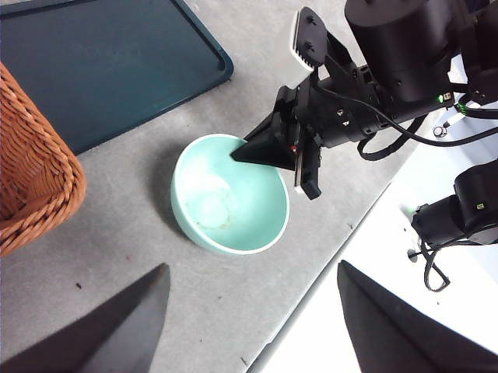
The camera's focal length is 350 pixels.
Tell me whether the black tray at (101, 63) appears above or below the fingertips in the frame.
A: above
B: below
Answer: A
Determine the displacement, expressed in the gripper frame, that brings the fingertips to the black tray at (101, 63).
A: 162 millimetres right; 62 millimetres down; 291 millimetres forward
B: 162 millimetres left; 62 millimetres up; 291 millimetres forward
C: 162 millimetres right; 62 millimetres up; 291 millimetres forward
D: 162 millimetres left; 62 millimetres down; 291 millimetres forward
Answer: B
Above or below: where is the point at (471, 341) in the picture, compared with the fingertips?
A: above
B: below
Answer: B
